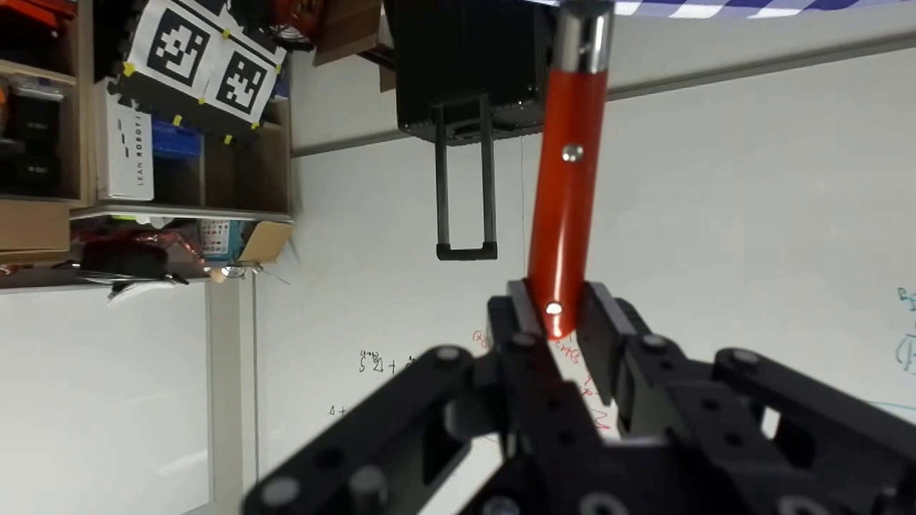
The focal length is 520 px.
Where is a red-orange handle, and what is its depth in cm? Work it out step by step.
Location: (577, 90)
Edges: (535, 200), (592, 206)
Apparent size = √((592 − 535)² + (206 − 200)²) = 57 px
Actual size ≈ 1.6 cm
Distance = focal length × actual size ÷ apparent size = 520 × 1.6 ÷ 57 = 14.6 cm
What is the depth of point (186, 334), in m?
1.990
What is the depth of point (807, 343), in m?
1.114
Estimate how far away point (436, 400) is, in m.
0.103
